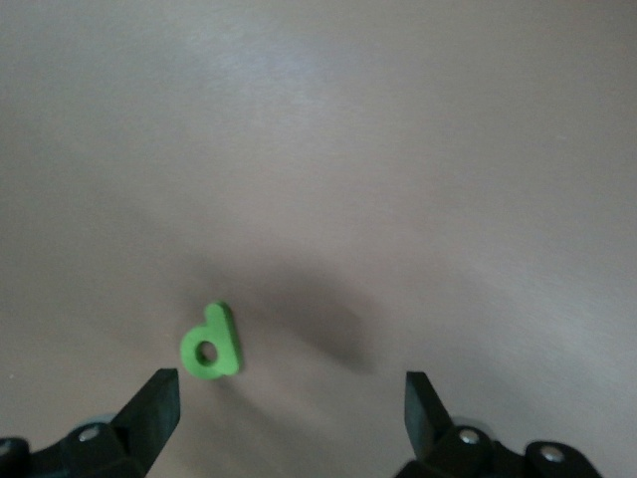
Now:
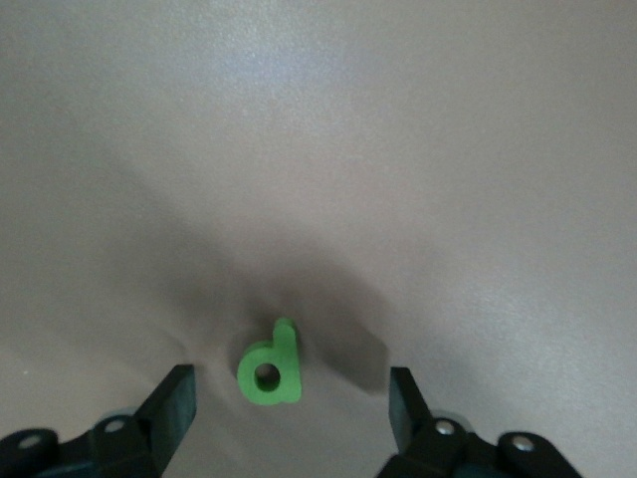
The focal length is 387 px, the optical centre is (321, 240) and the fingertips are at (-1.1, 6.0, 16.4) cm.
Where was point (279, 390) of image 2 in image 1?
[218, 365]
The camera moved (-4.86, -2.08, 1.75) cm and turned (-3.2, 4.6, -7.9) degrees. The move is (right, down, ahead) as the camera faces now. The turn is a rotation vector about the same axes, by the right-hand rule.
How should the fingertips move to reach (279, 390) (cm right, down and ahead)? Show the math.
Same point in image 1: (218, 365)
Lens distortion: small
Corrected for the turn = (218, 365) rotated by (3.2, -4.6, 7.9) degrees = (171, 327)
Disparity in x = 171 - 279 = -108 px
Pixels from centre = 171 - 321 = -150 px
Depth = (focal length * move right - pixels from centre * move ahead) / disparity = (387 * (-4.86) - (-150) * 1.75) / (-108) = (-1880.82 - (-262.5)) / (-108) = -1618.32 / (-108) = 15.0 cm
Right of the camera = (x - centre x) * depth / focal length = (279 - 321) * 15.0 / 387 = -1.6 cm
Down from the camera = (y - centre y) * depth / focal length = (390 - 240) * 15.0 / 387 = 5.8 cm
From the fingertips = (right, down, depth) - fingertips = (-1.6, 5.8, 15.0) - (-1.1, 6.0, 16.4) = (-0.5, -0.2, -1.4) cm
If I closed now, would that point be between the fingertips? yes
